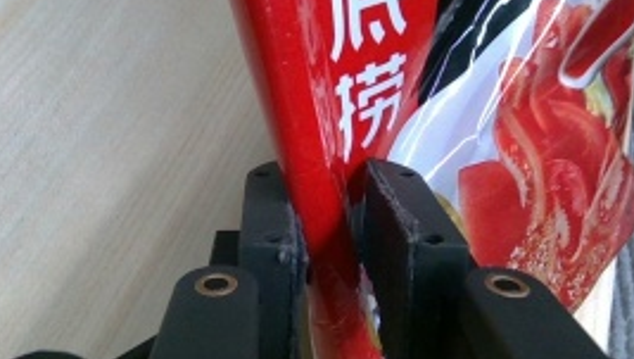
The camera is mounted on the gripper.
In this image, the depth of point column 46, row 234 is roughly 5 in.
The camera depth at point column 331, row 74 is 3 in.
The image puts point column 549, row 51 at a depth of 5 in.
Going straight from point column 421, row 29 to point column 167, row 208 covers 3 in.
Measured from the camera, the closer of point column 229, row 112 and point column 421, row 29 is point column 421, row 29.
